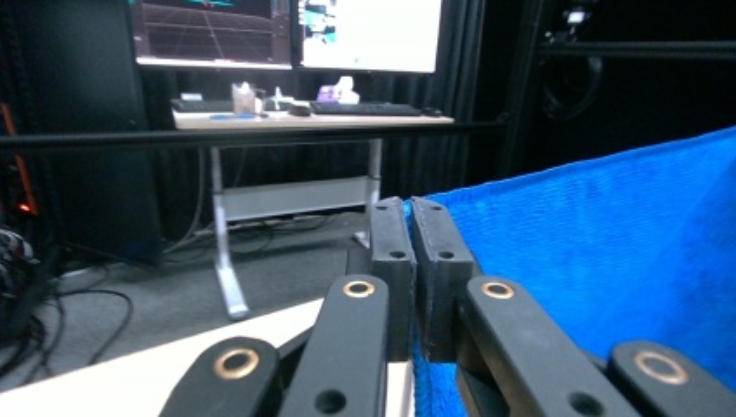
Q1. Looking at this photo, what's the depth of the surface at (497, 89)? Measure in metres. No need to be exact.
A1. 1.49

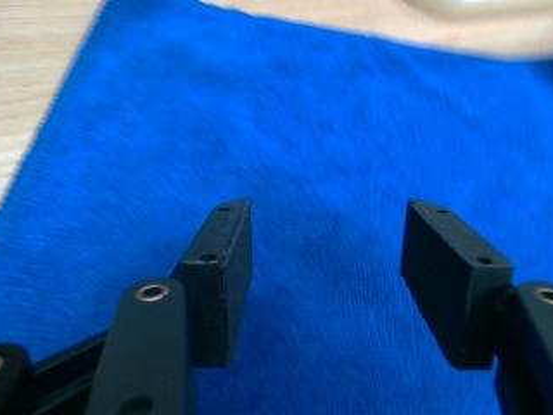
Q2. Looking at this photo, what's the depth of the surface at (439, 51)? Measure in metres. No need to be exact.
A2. 0.22

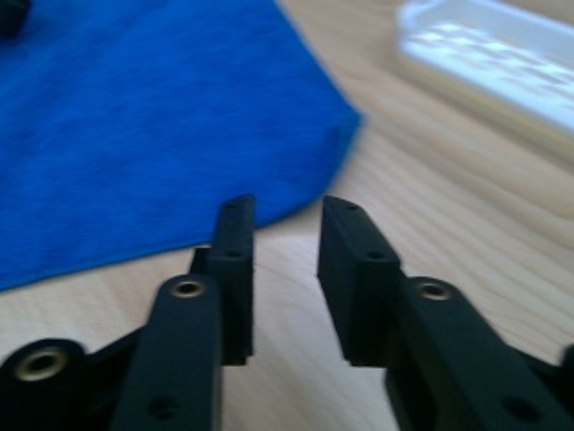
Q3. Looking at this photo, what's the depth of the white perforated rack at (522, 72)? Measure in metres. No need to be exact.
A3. 0.22

